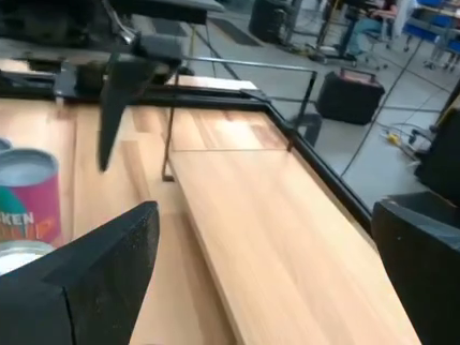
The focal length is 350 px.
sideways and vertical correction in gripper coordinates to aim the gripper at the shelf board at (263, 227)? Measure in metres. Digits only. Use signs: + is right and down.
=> [0.016, 0.160]
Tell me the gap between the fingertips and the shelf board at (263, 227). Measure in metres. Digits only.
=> 0.293
